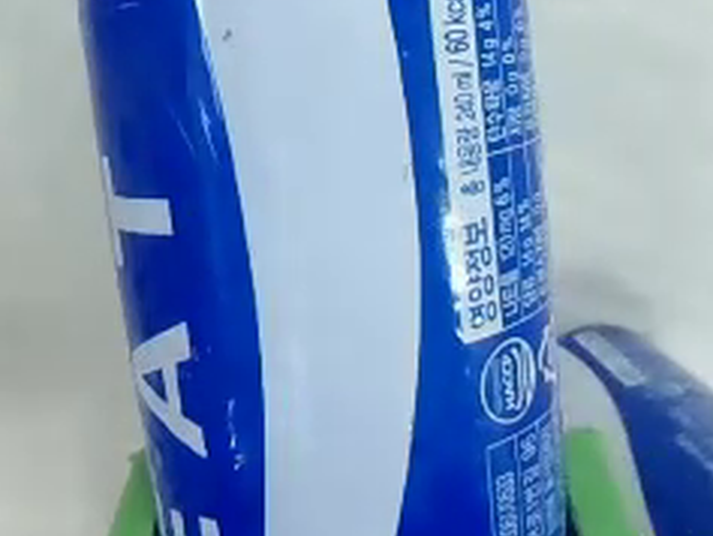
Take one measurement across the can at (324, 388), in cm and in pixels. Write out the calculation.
True size ~ 4.2 cm
Edge pixels: (144, 405), (542, 368)
Size in pixels = sqrt((542 - 144)**2 + (405 - 368)**2) = 400 px
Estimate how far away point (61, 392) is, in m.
0.268
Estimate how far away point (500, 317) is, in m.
0.108
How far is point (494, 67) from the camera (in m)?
0.106
